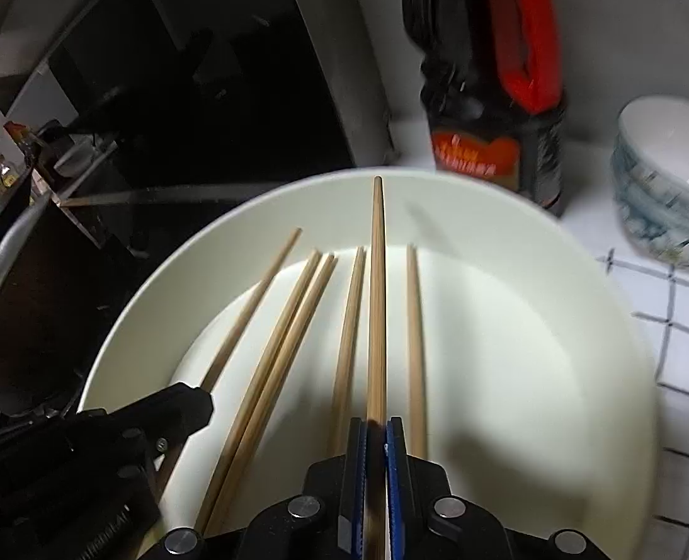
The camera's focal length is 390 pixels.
Question: Is the spot at pixel (94, 447) at less than 6.6 centimetres from the camera?
Answer: no

Question: How big is the depth gap between the spot at pixel (255, 317) and the spot at pixel (393, 474)? Use cm. Round it. Say it as you would aloud.
Answer: seventeen centimetres

Question: Give me the range from the camera to the spot at pixel (551, 445). Use cm. Round it. Say it as you would aloud.
Answer: fifteen centimetres

